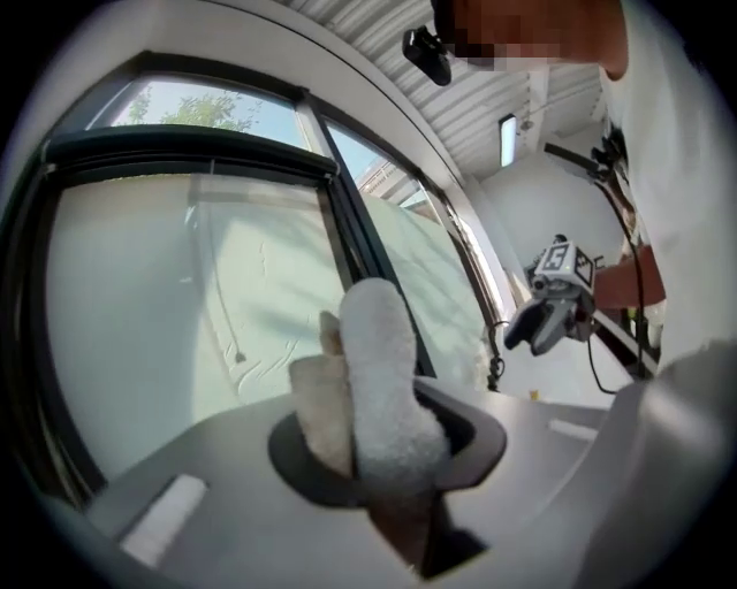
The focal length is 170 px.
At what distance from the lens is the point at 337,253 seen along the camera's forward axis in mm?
568

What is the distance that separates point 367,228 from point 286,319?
1.248 ft

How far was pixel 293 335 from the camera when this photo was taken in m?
0.398

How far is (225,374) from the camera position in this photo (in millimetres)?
256

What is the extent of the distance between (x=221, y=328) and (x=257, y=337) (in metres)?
0.078

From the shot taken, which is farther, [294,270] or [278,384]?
[294,270]

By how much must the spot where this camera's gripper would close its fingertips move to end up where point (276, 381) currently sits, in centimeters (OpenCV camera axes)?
(-23.0, 14.7, 21.7)

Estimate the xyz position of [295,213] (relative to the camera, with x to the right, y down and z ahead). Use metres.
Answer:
(-0.268, -0.253, 0.507)

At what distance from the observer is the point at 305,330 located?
427 millimetres

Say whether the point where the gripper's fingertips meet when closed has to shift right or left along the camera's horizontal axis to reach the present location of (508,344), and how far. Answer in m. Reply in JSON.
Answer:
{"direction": "right", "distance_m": 0.218}

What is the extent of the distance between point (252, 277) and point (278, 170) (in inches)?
13.45

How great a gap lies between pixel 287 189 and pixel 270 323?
0.454 m

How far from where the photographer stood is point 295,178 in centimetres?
48.4

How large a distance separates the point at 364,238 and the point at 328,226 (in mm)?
145

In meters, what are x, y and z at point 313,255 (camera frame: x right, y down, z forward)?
(-0.200, -0.110, 0.518)

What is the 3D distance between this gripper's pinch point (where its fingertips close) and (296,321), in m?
0.376

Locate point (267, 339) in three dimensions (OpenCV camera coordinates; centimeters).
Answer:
(-24.9, 11.1, 34.8)

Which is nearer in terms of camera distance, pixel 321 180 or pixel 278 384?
pixel 278 384

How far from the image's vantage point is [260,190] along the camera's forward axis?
430 millimetres

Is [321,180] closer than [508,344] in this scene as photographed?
No

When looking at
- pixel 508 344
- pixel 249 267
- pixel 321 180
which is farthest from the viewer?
pixel 321 180

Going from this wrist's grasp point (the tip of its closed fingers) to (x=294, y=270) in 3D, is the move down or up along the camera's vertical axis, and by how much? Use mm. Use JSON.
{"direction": "up", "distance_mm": 109}

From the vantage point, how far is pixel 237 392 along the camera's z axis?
0.259 metres

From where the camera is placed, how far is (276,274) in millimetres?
414

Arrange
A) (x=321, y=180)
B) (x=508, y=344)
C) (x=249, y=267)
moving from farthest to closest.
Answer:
(x=321, y=180) > (x=249, y=267) > (x=508, y=344)

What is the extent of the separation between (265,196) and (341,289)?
0.383 metres

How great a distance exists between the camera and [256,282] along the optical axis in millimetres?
367
